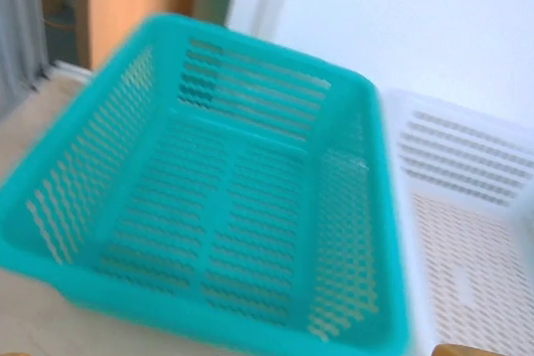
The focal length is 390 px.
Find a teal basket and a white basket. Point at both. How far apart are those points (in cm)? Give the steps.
Teal basket: pixel (209, 205), depth ≈ 40.2 cm
White basket: pixel (482, 245), depth ≈ 45.4 cm
Difference across the image ≈ 32.0 cm
Depth difference = 45.4 − 40.2 = 5.2 cm
Distance = √(difference across the image² + depth difference²) = √(32.0² + 5.2²) = 32.4 cm
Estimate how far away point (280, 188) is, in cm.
44.2
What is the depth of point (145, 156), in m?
0.423
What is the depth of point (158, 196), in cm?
39.4
